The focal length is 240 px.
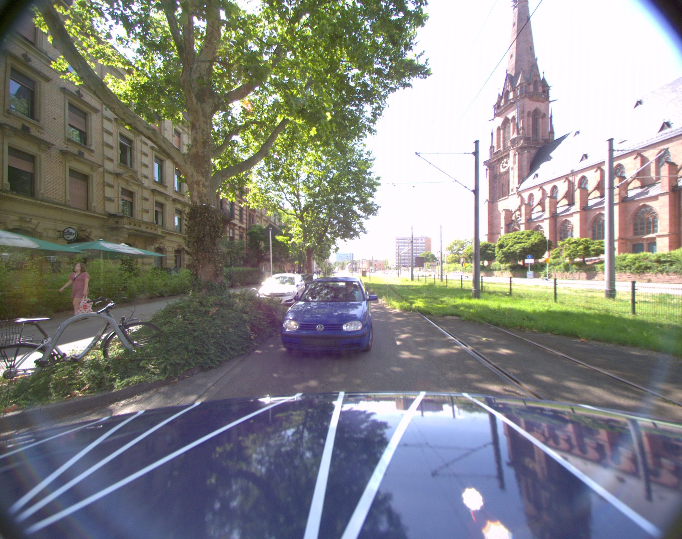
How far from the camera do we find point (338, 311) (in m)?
4.73

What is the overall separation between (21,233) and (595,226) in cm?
6593

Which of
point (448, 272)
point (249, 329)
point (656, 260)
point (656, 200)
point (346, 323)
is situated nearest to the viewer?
point (346, 323)

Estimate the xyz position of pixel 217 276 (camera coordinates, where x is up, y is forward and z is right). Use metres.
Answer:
(-0.11, 6.14, -3.21)

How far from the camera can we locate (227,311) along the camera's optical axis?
18.6 feet

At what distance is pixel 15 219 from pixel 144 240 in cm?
708

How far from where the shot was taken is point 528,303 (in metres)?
10.6

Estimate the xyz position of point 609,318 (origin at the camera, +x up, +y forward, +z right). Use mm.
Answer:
(-1440, 7508, 8370)

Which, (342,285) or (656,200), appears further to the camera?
(656,200)

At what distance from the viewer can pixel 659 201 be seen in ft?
107

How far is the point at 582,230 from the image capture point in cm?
4198

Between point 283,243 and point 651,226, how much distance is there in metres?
52.2

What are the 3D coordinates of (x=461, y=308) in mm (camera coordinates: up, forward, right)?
(-1398, 9385, 4663)

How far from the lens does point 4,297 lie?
6709mm

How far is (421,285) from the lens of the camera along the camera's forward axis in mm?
23825

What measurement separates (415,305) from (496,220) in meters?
70.9

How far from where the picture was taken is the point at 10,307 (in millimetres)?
6937

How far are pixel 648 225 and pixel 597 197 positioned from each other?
35.2 feet

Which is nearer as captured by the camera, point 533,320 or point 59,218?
point 533,320

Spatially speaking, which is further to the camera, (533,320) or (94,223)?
(94,223)

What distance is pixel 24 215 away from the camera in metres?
11.5

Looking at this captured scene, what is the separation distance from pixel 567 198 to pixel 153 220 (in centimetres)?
6756

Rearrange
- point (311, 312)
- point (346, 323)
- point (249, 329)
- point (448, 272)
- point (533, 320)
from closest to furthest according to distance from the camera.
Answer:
point (346, 323), point (311, 312), point (249, 329), point (533, 320), point (448, 272)
